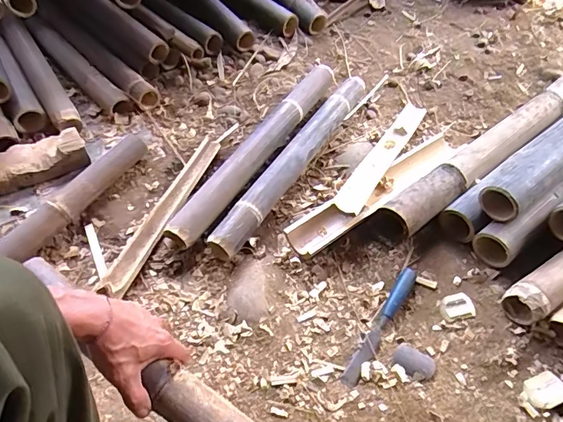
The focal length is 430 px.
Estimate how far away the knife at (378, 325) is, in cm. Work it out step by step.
Edge pixels: (413, 269), (346, 385)
Physical size across the view ≈ 22.0 cm
Size in pixels = √((413 − 346)² + (385 − 269)²) = 134 px
Depth = focal length × physical size / size in pixels = 430 × 22.0 / 134 = 70.6 cm
